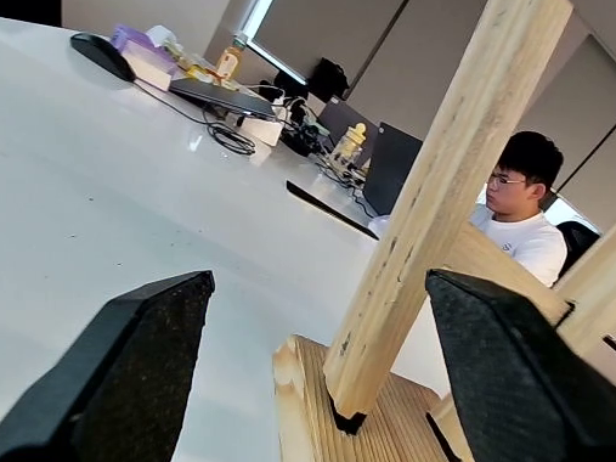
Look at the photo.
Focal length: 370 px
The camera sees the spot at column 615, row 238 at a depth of 8.3 inches.
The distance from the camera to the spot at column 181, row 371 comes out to 3.1 inches.
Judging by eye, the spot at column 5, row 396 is 5.2 inches from the camera.
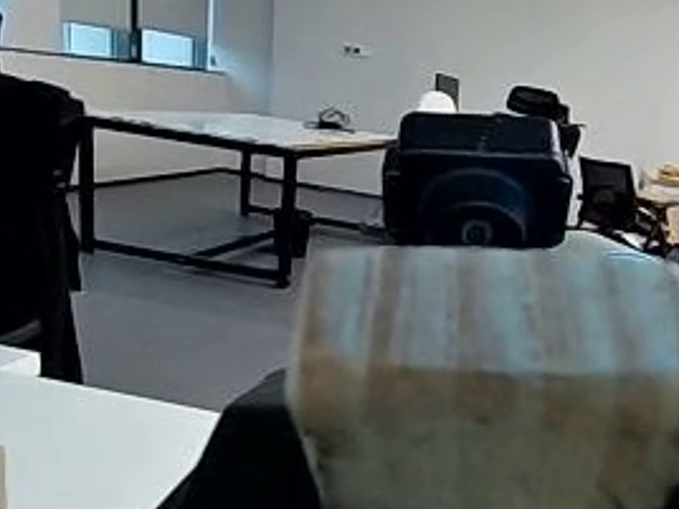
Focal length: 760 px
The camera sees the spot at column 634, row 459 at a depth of 2.4 inches.
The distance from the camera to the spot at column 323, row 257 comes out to 2.7 inches.
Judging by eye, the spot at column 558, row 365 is 2.3 inches from the camera.
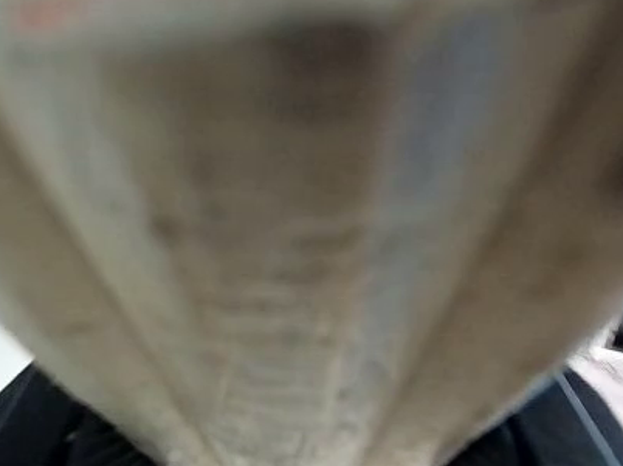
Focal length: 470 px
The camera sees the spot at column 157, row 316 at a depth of 1.6 inches.
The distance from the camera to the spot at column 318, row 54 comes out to 1.2 inches.
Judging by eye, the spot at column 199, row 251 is 1.4 inches from the camera.
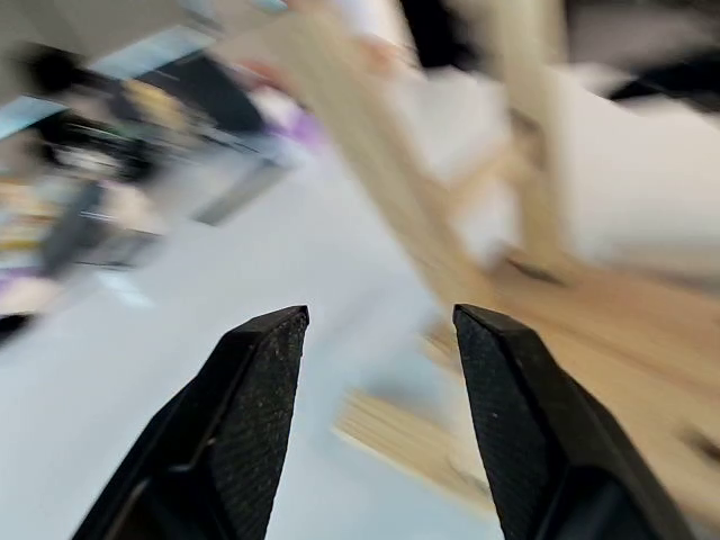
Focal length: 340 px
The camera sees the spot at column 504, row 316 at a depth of 3.4 inches.
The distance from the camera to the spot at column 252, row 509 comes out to 2.5 inches.
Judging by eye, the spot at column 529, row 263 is 11.1 inches from the camera.
